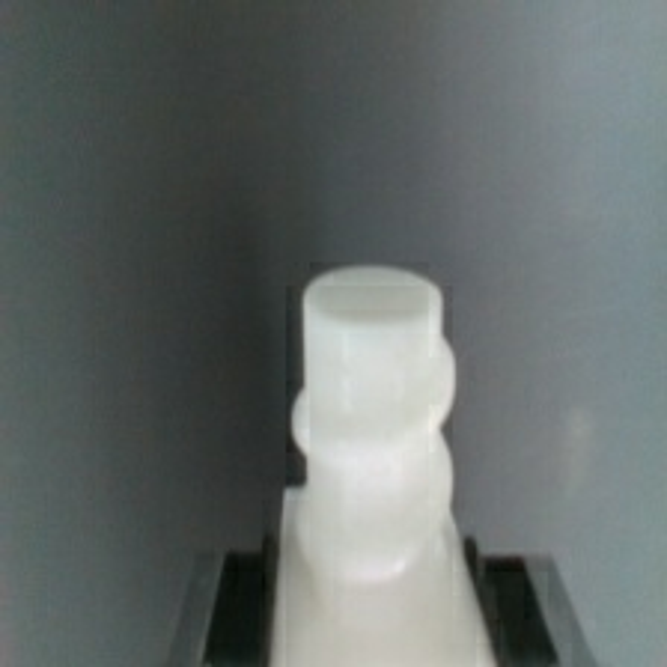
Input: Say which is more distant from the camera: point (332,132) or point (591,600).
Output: Point (591,600).
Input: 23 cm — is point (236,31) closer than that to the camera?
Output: Yes.
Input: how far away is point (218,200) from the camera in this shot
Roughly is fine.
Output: Around 11 cm.
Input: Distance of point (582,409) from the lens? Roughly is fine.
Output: Around 13 cm.
